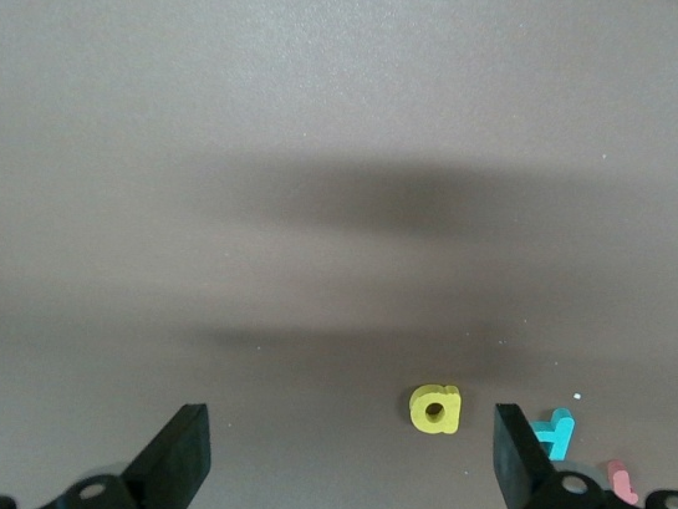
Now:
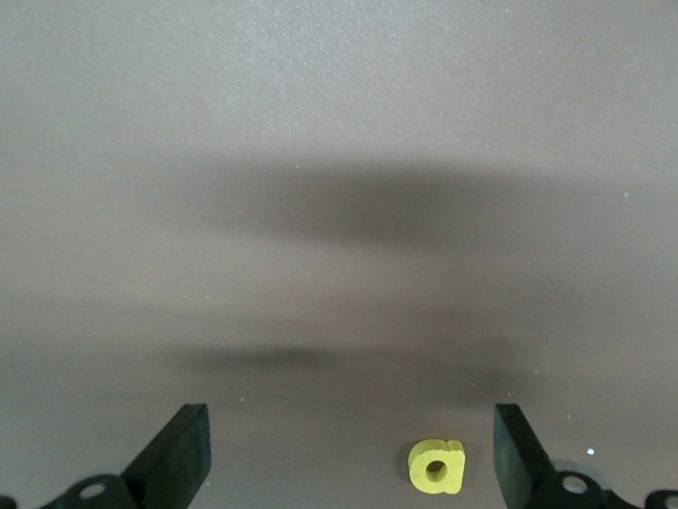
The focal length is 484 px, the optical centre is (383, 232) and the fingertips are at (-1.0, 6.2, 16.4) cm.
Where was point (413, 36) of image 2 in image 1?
[406, 14]
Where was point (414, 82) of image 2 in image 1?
[409, 58]
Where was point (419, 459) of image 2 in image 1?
[419, 402]
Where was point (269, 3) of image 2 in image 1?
out of view
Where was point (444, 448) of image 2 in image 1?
[442, 391]
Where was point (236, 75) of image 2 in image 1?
[249, 53]
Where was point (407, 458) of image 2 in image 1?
[408, 401]
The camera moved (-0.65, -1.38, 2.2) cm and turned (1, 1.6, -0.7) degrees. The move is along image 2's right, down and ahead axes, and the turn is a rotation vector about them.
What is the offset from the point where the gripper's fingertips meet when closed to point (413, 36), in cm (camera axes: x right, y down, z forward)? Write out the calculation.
Same point in image 1: (406, 14)
Lens distortion: small
Without the rotation = (406, 14) rotated by (-1, -1.6, 0.7) degrees = (395, 25)
Disparity in x = 395 − 413 = -18 px
Pixels from centre = 395 − 383 = 12 px
Depth = (focal length × move right − pixels from centre × move ahead) ÷ disparity = (484 × (-0.65) − 12 × 2.2) ÷ (-18) = (-314.6 − 26.4) ÷ (-18) = -341 ÷ (-18) = 18.9 cm
Right of the camera = (x − centre x) × depth ÷ focal length = (413 − 383) × 18.9 ÷ 484 = 1.2 cm
Down from the camera = (y − centre y) × depth ÷ focal length = (36 − 232) × 18.9 ÷ 484 = -7.7 cm
From the fingertips = (right, down, depth) − fingertips = (1.2, -7.7, 18.9) − (-1.0, 6.2, 16.4) = (2.2, -13.9, 2.5) cm
Would the fingertips close on that exact spot? no
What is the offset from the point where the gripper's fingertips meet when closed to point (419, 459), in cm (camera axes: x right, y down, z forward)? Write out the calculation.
Same point in image 1: (419, 402)
Lens distortion: small
Without the rotation = (419, 402) rotated by (-1, -1.6, 0.7) degrees = (403, 412)
Disparity in y = 412 − 459 = -47 px
Pixels from centre = 412 − 232 = 180 px
Depth = (focal length × move down − pixels from centre × move ahead) ÷ disparity = (484 × (-1.38) − 180 × 2.2) ÷ (-47) = (-667.92 − 396) ÷ (-47) = -1063.92 ÷ (-47) = 22.6 cm
Right of the camera = (x − centre x) × depth ÷ focal length = (419 − 383) × 22.6 ÷ 484 = 1.7 cm
Down from the camera = (y − centre y) × depth ÷ focal length = (459 − 232) × 22.6 ÷ 484 = 10.6 cm
From the fingertips = (right, down, depth) − fingertips = (1.7, 10.6, 22.6) − (-1.0, 6.2, 16.4) = (2.7, 4.4, 6.2) cm
Would the fingertips close on that exact spot? no
